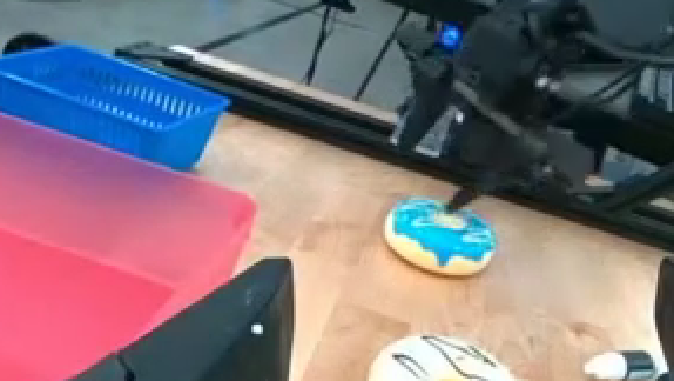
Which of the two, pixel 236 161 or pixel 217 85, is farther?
pixel 217 85

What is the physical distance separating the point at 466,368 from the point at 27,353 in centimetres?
21.2

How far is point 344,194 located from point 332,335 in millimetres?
215

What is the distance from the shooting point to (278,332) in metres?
0.098

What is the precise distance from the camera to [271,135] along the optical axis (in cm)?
73.5

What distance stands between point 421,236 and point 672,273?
0.451 meters

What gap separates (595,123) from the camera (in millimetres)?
981

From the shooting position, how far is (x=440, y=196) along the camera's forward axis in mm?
696

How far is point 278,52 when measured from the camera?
382.5 centimetres

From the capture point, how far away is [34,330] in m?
0.392

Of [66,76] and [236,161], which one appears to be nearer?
[66,76]

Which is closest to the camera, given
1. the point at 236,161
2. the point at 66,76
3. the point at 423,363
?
the point at 423,363

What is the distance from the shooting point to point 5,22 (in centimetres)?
365.8

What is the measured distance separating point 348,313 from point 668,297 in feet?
1.247

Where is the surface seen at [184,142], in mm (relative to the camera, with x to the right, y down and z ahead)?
(-107, -35, 552)

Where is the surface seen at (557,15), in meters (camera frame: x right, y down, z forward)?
(0.151, -0.119, 0.504)

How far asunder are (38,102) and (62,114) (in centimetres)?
1.8

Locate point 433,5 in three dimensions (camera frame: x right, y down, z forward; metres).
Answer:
(0.146, -0.277, 1.123)

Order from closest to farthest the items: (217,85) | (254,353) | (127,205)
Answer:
(254,353) → (127,205) → (217,85)

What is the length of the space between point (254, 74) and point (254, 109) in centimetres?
12.0

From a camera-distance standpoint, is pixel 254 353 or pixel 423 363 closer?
pixel 254 353

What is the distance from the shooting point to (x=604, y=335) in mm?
524

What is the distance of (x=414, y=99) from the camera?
0.585m
